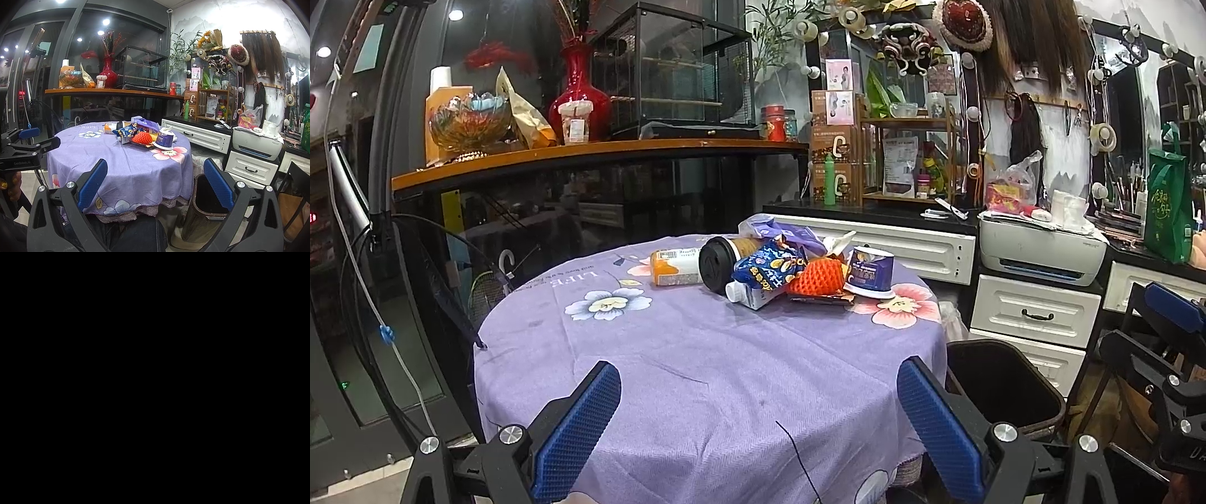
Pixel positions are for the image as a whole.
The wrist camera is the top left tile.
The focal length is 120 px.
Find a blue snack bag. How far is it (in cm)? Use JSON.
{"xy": [124, 132], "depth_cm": 47.5}
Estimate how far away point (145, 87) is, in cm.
123.8
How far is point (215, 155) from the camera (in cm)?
92.0
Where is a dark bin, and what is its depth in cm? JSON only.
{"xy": [205, 196], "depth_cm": 57.8}
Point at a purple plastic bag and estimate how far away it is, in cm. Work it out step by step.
Location: (145, 122)
Edge pixels: (131, 118), (160, 129)
Size in the image = sqrt((160 - 131)^2 + (129 - 118)^2) = 31 px
True size: about 16.2 cm
Distance from the camera = focal length * true size / size in the image = 120 * 16.2 / 31 = 62.7 cm
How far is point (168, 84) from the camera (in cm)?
147.5
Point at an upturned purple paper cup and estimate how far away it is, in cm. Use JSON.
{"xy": [164, 140], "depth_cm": 47.8}
